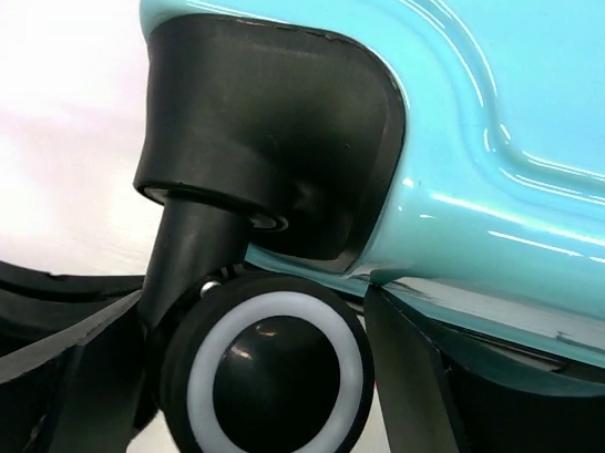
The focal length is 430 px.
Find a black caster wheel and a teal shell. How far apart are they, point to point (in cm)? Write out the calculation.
Black caster wheel: at (266, 351), depth ≈ 10.9 cm
Teal shell: at (540, 74), depth ≈ 10.2 cm
Offset in the image plane ≈ 9.4 cm
Depth offset = 10.9 - 10.2 = 0.7 cm
Distance = sqrt(offset in the image plane^2 + depth offset^2) = sqrt(9.4^2 + 0.7^2) = 9.4 cm
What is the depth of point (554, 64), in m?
0.102
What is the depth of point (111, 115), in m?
0.356
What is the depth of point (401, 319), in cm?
11.0
